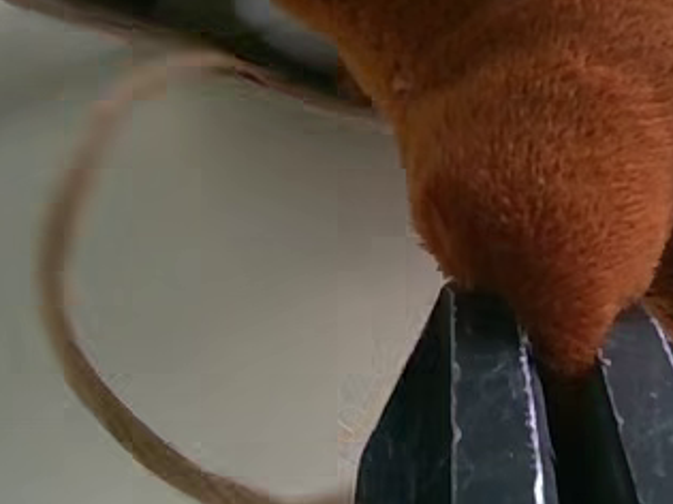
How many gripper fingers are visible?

Two

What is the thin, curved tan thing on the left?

It looks like a loop of cord or rope.

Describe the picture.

A dark gripper's fingers are around part of a fuzzy reddish-brown object, with a curved tan cord-like loop against a pale grey surface on the left.

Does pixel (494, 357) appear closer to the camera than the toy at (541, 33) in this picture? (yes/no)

Yes.

